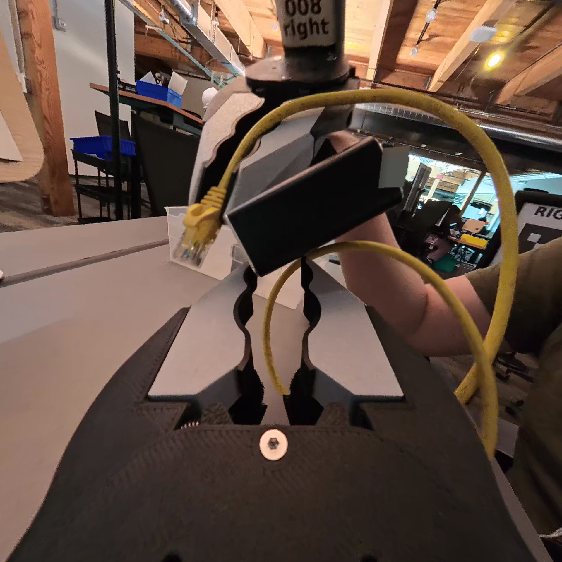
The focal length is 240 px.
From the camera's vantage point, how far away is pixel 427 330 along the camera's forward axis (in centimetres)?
31.7

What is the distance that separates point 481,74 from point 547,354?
641.9cm

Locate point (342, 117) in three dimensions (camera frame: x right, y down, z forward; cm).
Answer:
(3.4, -9.1, 13.1)

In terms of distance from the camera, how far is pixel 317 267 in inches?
4.73

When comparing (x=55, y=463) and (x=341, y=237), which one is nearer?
(x=55, y=463)

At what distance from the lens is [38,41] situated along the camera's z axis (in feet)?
6.132

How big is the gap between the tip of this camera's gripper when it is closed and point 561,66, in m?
5.570

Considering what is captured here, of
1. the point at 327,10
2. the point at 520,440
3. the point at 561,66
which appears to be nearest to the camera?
the point at 327,10

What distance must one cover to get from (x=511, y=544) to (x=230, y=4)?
19.658 feet

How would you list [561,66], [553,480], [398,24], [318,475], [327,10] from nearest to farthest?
[318,475] < [327,10] < [553,480] < [561,66] < [398,24]

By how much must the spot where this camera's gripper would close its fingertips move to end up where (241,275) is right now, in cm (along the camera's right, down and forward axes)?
(-1.9, 1.2, -3.8)

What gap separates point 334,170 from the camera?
0.085 meters

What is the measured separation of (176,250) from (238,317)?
0.126ft

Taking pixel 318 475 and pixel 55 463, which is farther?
pixel 55 463

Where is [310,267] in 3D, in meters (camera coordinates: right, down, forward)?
(0.015, -0.007, 0.120)

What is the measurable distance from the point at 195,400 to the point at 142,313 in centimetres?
28.7

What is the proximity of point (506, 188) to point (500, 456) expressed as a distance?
51.2 centimetres

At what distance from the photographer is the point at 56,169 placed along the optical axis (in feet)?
7.415

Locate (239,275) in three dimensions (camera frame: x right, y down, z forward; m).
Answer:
(-0.020, -0.003, 0.115)

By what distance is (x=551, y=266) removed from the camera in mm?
264

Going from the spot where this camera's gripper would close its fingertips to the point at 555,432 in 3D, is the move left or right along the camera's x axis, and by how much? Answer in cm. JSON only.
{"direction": "right", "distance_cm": 25.7}

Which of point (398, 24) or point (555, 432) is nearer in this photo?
point (555, 432)

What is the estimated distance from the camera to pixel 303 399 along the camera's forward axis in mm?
231

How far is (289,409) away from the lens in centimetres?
22.7

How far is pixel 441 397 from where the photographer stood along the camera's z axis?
0.062 m

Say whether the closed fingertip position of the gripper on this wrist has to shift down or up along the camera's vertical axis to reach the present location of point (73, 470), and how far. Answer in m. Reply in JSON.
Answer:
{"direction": "down", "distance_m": 0.055}

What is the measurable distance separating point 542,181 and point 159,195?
7323 millimetres
